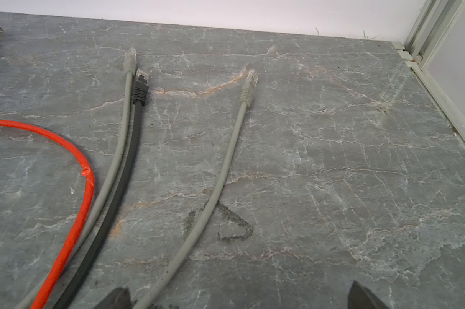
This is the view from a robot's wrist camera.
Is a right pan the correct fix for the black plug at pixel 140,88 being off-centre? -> no
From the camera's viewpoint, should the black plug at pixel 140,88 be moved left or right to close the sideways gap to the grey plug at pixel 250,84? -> right
